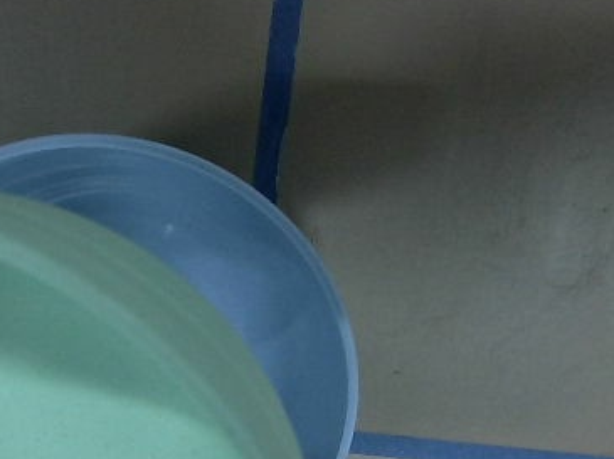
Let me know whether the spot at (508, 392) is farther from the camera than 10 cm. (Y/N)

Y

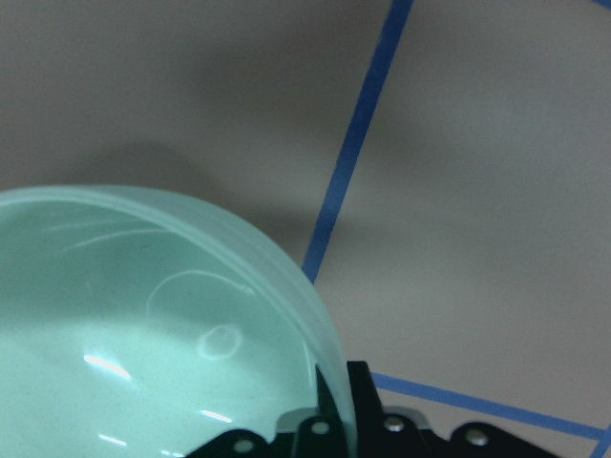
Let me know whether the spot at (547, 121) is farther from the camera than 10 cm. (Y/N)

Y

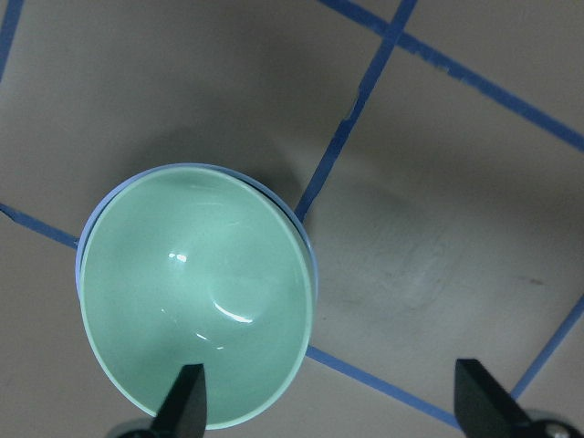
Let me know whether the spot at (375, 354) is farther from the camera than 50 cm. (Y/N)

N

